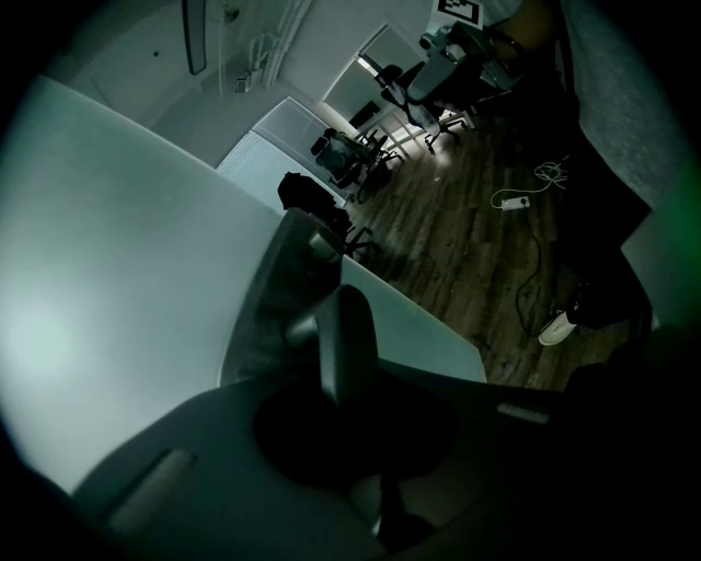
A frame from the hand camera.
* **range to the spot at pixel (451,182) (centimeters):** 128.3
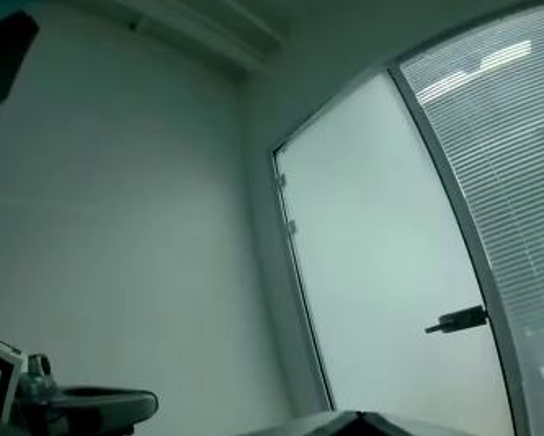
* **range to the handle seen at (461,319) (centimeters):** 59.7
